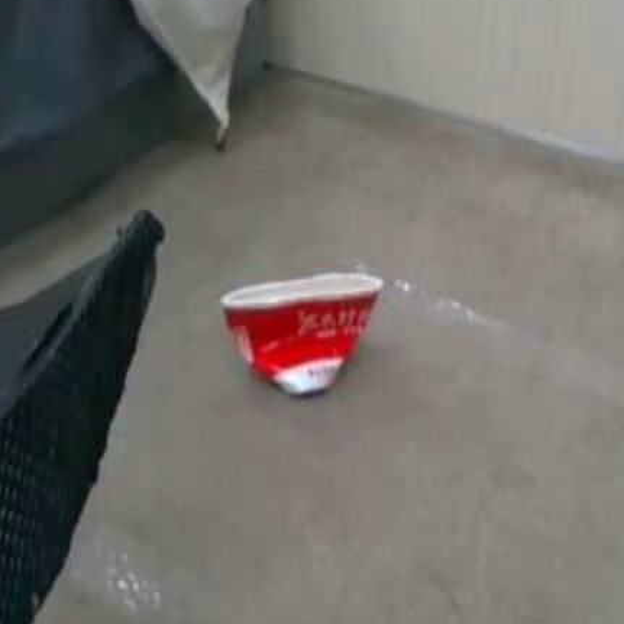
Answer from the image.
est. length of the crushed red-and-white cup:
13.2 cm
estimated depth of the crushed red-and-white cup:
72.1 cm
